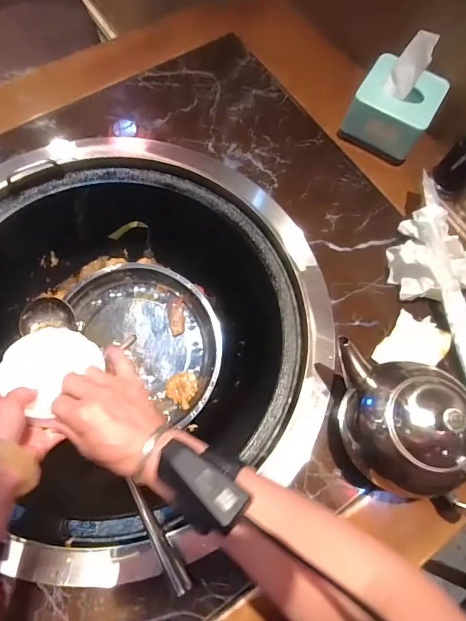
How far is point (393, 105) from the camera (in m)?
0.555
